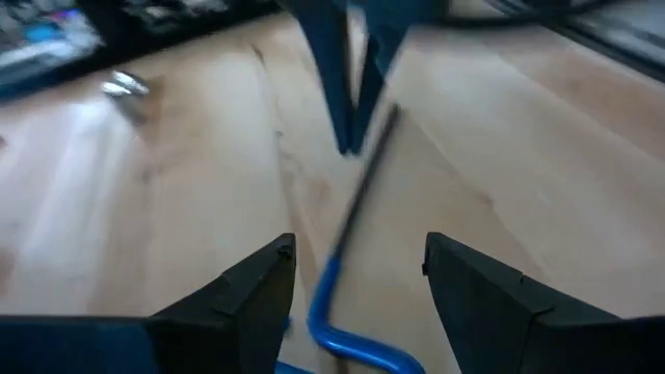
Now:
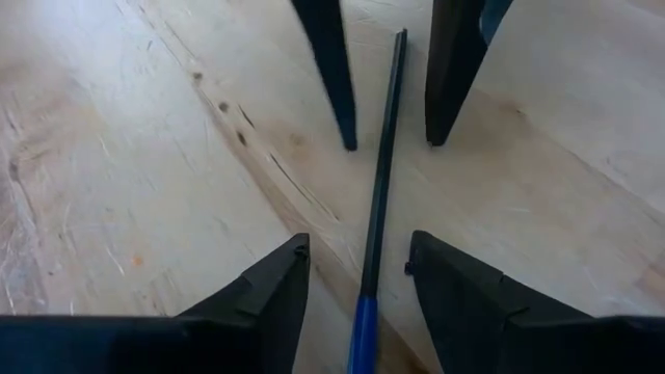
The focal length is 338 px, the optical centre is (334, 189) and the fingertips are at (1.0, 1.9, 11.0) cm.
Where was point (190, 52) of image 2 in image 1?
[280, 117]
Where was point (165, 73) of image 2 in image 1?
[261, 128]
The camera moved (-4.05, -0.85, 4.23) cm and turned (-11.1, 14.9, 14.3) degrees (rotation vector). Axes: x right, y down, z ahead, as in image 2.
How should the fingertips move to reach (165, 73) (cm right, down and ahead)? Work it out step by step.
In image 1: (261, 128)
Lens distortion: small
Corrected for the turn = (261, 128) rotated by (11.1, -14.9, -14.3) degrees = (130, 83)
Shift in x = 130 - 165 = -35 px
Pixels from centre = 130 - 334 = -204 px
Depth = (focal length * move right - pixels from centre * move ahead) / shift = (338 * (-4.05) - (-204) * 4.23) / (-35) = (-1368.9 - (-862.92)) / (-35) = -505.98 / (-35) = 14.5 cm
Right of the camera = (x - centre x) * depth / focal length = (165 - 334) * 14.5 / 338 = -7.2 cm
Down from the camera = (y - centre y) * depth / focal length = (73 - 189) * 14.5 / 338 = -5.0 cm
Offset = (right, down, depth) - fingertips = (-7.2, -5.0, 14.5) - (1.0, 1.9, 11.0) = (-8.2, -6.9, 3.5) cm
Would closing now pinch that exact spot? no
